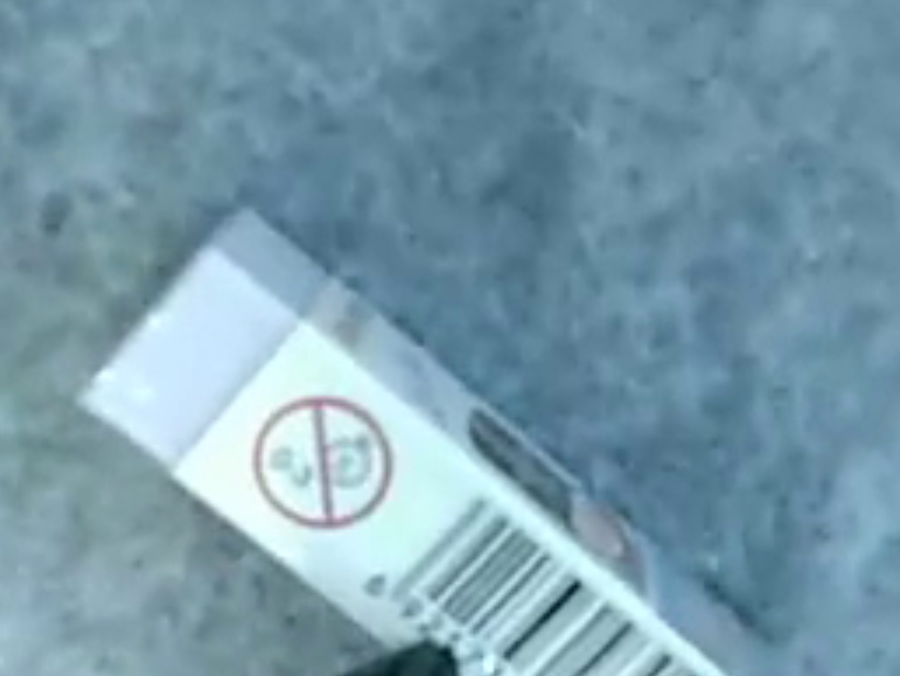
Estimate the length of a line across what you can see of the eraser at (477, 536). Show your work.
Actual size ≈ 1.9 cm
Opposite edges: (390, 646), (545, 452)
Apparent size = sqrt((545 - 390)^2 + (646 - 452)^2) = 248 px
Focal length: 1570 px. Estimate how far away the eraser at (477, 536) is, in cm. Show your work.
Distance from the camera = focal length * actual size / apparent size = 1570 * 1.9 / 248 = 12.0 cm
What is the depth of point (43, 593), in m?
0.13
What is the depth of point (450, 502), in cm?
11.3
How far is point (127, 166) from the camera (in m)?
0.12
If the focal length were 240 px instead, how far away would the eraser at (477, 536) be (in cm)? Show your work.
Distance from the camera = focal length * actual size / apparent size = 240 * 1.9 / 248 = 1.8 cm
